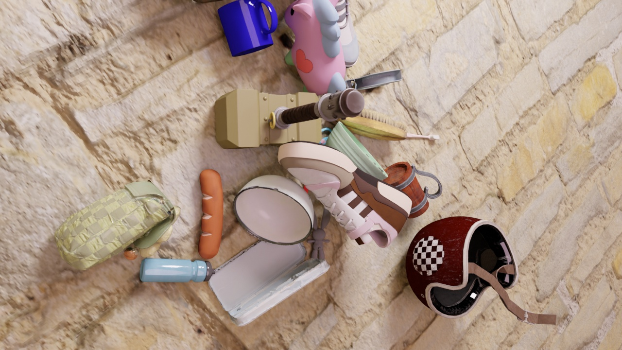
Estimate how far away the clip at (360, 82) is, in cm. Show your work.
Edges: (329, 85), (402, 77)
True size across the view ≈ 15.8 cm
Size in the image = √((402 - 329)² + (85 - 77)²) = 73 px
Focal length ≈ 450 px
Distance = focal length · true size / size in the image = 450 · 15.8 / 73 = 97.4 cm
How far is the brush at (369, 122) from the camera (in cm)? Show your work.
Edges: (341, 119), (406, 137)
True size across the view ≈ 14.7 cm
Size in the image = √((406 - 341)² + (137 - 119)²) = 67 px
Distance = focal length · true size / size in the image = 450 · 14.7 / 67 = 98.7 cm
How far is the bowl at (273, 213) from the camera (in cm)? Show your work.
Edges: (233, 209), (313, 209)
True size across the view ≈ 15.0 cm
Size in the image = 313 - 233 = 80 px
Distance = focal length · true size / size in the image = 450 · 15.0 / 80 = 84.4 cm
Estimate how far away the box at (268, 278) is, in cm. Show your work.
Edges: (232, 320), (324, 259)
True size across the view ≈ 21.0 cm
Size in the image = √((324 - 232)² + (320 - 259)²) = 110 px
Distance = focal length · true size / size in the image = 450 · 21.0 / 110 = 85.9 cm
